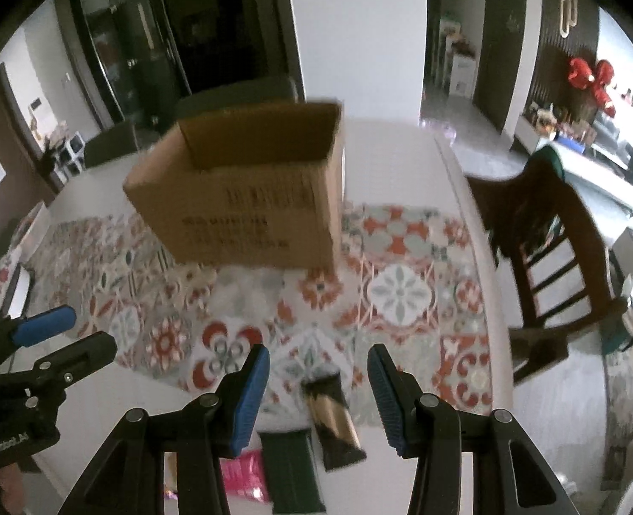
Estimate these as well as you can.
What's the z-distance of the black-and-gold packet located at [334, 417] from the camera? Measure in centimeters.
20.5 cm or so.
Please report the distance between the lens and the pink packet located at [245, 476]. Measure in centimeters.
That's 16.9 cm.
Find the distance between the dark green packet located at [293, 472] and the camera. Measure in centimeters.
Roughly 17.5 cm.
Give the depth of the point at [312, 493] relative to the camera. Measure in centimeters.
16.1 cm from the camera.
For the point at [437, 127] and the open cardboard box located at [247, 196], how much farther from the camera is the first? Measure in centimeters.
120.6 cm more distance.
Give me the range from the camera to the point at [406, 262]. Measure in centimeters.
It's 30.5 cm away.
